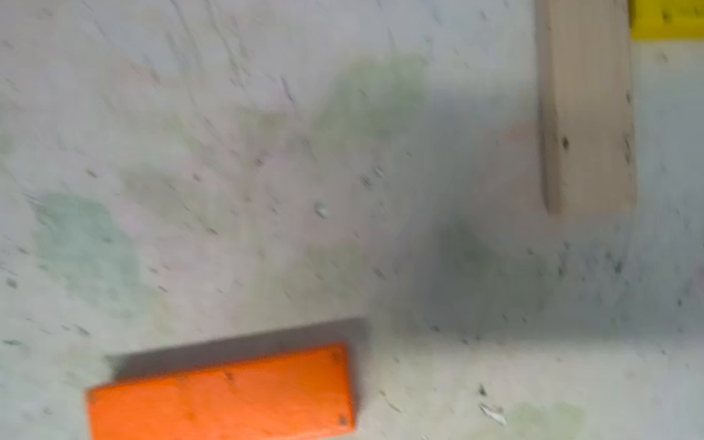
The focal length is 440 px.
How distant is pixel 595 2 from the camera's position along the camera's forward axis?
0.152 m

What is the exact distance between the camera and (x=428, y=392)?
0.535 ft

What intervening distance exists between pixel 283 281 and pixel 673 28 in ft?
0.556

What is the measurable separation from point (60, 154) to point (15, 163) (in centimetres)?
1.7

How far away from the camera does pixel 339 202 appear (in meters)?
0.171

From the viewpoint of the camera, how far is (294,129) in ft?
0.573

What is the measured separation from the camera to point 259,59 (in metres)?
0.178

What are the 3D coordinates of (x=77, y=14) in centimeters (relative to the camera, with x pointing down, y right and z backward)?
(-6.9, -9.9, -18.8)

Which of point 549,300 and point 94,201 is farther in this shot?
point 94,201

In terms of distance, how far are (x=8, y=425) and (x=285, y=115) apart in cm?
15.1

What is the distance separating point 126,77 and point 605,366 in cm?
21.0

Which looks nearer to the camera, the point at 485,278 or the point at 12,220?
the point at 485,278

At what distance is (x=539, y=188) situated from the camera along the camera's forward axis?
0.164m

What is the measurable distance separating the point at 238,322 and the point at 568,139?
137 mm

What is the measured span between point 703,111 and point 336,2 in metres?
0.147

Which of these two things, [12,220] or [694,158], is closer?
[694,158]

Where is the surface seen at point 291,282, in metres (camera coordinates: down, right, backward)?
(0.023, -0.021, -0.171)

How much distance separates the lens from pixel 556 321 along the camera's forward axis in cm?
15.9

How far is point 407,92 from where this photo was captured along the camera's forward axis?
0.171 meters

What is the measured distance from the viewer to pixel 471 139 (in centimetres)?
16.8

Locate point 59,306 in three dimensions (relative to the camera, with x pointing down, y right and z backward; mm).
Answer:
(32, -108, -182)
